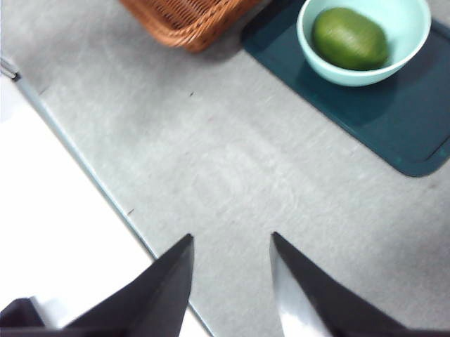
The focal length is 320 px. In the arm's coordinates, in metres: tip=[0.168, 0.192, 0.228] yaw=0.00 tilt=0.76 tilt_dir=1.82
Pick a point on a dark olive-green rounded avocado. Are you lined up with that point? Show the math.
Dark olive-green rounded avocado: pixel (350, 37)
Where the gripper would land if lowered vertically: (277, 270)
Gap right in the image ≈ 0.087 m
Gap up in the image ≈ 0.217 m
Image right, in the arm's axes = (cos(yaw), sin(yaw)) = (cos(0.00), sin(0.00)) = (1.000, 0.000)
Image up, in the arm's axes = (-sin(yaw), cos(yaw)) = (0.000, 1.000)
Move = gap right × image right + gap up × image up = 0.087 × (1.000, 0.000) + 0.217 × (0.000, 1.000) = (0.087, 0.217) m
Goal = tip + move = (0.168, 0.192) + (0.087, 0.217) = (0.255, 0.409) m
Distance to move = √(0.087² + 0.217²) = 0.234 m
Lined up (within 0.02 m)? 0.234 ≥ 0.02, so no
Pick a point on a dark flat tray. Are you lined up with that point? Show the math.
Dark flat tray: pixel (394, 126)
Where the gripper would land if lowered vertically: (277, 270)
Gap right in the image ≈ 0.126 m
Gap up in the image ≈ 0.141 m
Image right, in the arm's axes = (cos(yaw), sin(yaw)) = (cos(0.00), sin(0.00)) = (1.000, 0.000)
Image up, in the arm's axes = (-sin(yaw), cos(yaw)) = (0.000, 1.000)
Move = gap right × image right + gap up × image up = 0.126 × (1.000, 0.000) + 0.141 × (0.000, 1.000) = (0.126, 0.141) m
Goal = tip + move = (0.168, 0.192) + (0.126, 0.141) = (0.294, 0.333) m
Distance to move = √(0.126² + 0.141²) = 0.189 m
Lined up (within 0.02 m)? 0.189 ≥ 0.02, so no
